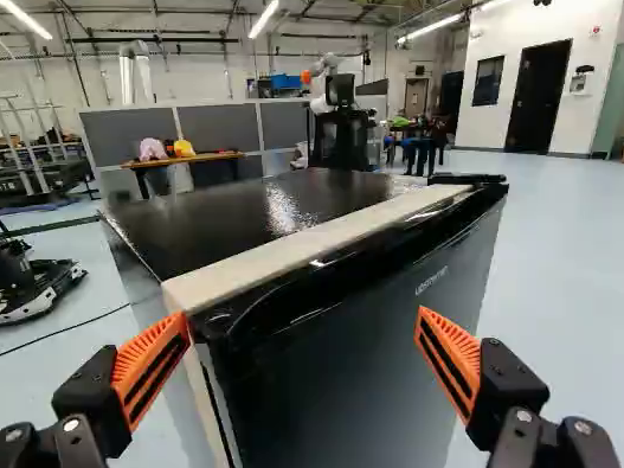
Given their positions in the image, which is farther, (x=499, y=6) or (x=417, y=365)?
(x=499, y=6)

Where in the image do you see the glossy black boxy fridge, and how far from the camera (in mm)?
(224, 224), 298 mm

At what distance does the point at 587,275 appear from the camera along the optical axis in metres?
1.65

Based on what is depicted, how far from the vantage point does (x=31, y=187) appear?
156.69 inches

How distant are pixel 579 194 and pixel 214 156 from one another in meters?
3.89

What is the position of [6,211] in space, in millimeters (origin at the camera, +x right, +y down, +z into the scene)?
(-4475, -335, 3909)

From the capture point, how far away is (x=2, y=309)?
1.39 m

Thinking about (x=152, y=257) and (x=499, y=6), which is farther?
(x=499, y=6)

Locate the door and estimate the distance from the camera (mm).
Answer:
(355, 370), 227 mm

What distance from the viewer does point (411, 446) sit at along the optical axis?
392mm

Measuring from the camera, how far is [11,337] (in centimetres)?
135.9

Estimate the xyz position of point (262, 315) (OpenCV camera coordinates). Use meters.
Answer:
(-0.029, 0.047, 0.159)

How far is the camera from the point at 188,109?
2.59 metres

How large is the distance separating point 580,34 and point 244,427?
7451mm

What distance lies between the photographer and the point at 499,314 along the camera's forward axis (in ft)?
4.45

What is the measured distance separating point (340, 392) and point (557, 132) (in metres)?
7.30

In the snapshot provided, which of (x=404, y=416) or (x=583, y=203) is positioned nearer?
(x=404, y=416)

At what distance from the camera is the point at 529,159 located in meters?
5.51

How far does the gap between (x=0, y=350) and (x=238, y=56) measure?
674.0 cm
